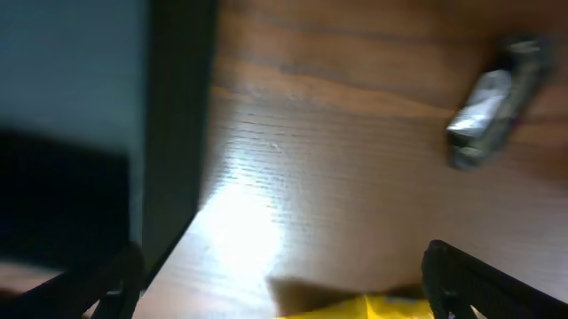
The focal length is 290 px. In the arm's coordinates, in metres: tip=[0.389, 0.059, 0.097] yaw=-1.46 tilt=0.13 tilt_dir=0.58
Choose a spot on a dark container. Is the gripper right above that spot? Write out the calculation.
Dark container: at (76, 80)
Spot straight below the gripper: (291, 159)
Error right in the image ≈ -0.145 m
Error up in the image ≈ 0.052 m
Image right, in the arm's axes = (cos(yaw), sin(yaw)) = (cos(-1.46), sin(-1.46)) = (0.111, -0.994)
Image up, in the arm's axes = (-sin(yaw), cos(yaw)) = (0.994, 0.111)
Move = error right × image right + error up × image up = -0.145 × (0.111, -0.994) + 0.052 × (0.994, 0.111) = (0.036, 0.150) m
Goal = tip + move = (0.389, 0.059) + (0.036, 0.150) = (0.425, 0.209) m
Length of the move = √(0.036² + 0.150²) = 0.154 m
Lined up (within 0.02 m)? 0.154 ≥ 0.02, so no
